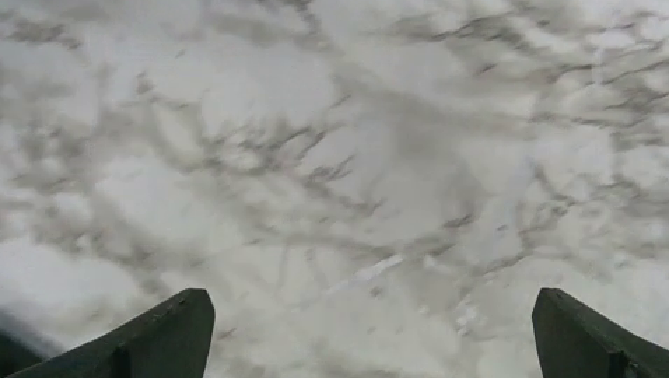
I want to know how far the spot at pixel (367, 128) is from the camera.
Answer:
35.7 centimeters
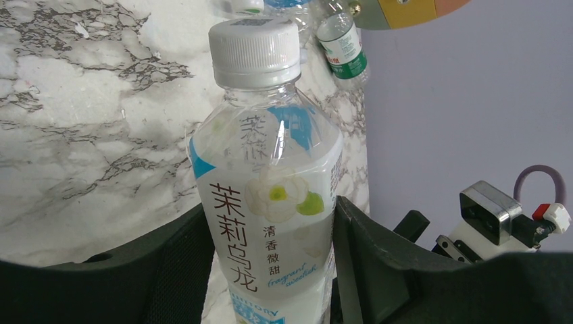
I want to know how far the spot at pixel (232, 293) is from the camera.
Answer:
14.4 centimeters
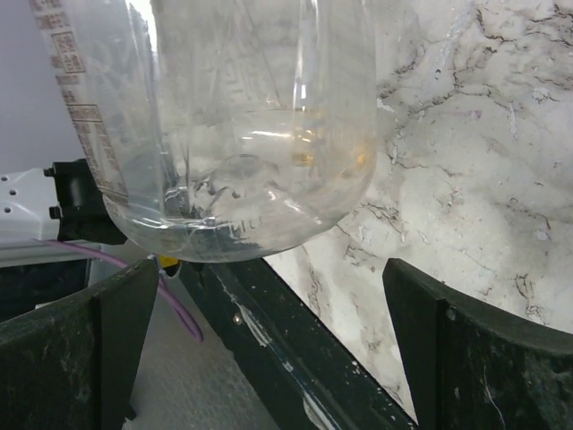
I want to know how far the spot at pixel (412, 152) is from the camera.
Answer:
25.8 centimeters
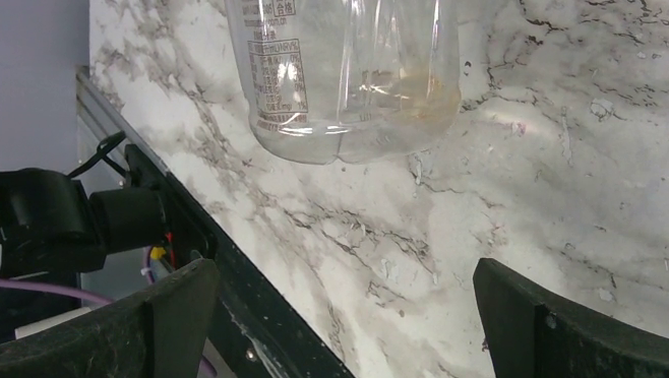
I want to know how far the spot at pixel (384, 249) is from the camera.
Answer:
25.4 centimeters
